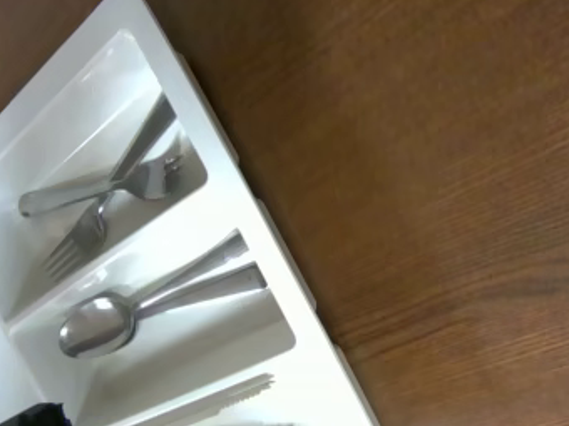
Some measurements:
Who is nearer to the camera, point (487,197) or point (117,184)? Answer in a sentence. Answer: Between point (117,184) and point (487,197), the nearer to the camera turns out to be point (487,197).
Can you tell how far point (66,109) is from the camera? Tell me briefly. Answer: The depth at point (66,109) is 35.9 centimetres.
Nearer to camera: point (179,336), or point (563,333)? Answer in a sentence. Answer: Between point (179,336) and point (563,333), the one more in the foreground is point (563,333).
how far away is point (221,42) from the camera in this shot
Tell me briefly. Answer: Along the camera's viewing axis, point (221,42) is 33.4 centimetres out.
